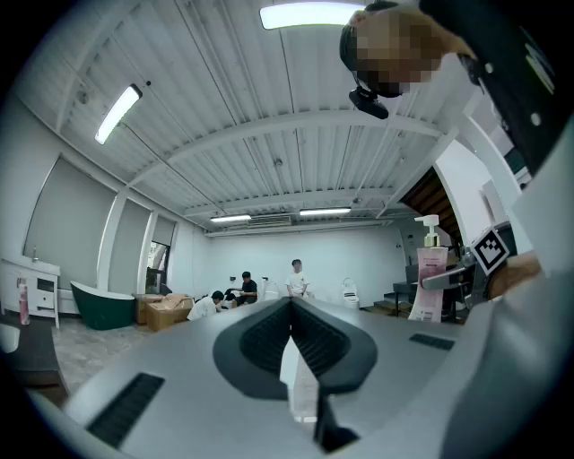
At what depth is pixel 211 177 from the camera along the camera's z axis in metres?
2.349

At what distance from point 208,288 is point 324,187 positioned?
4.845m

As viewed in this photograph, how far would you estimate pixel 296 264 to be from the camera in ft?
10.466

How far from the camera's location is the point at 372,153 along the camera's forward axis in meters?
1.826

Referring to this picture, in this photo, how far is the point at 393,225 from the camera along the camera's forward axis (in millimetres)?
3935

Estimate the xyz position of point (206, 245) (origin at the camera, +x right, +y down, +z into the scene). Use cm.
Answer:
(-297.2, 55.1, 457.4)

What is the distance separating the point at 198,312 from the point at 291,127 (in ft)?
10.187

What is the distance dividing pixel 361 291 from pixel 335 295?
809mm

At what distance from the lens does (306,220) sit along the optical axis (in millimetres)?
4407

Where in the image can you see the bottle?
(430, 260)

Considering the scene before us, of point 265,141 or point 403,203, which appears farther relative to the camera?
point 403,203

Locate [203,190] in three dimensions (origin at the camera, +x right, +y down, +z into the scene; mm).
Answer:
(-1889, -900, 2704)

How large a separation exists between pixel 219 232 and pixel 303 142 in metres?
3.851

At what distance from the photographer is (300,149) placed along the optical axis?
1.856 meters

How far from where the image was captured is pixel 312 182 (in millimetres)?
2616

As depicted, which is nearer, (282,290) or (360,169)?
(360,169)

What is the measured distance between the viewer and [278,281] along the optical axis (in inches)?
156.62

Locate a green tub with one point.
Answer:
[102,304]

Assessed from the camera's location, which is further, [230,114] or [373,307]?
[373,307]
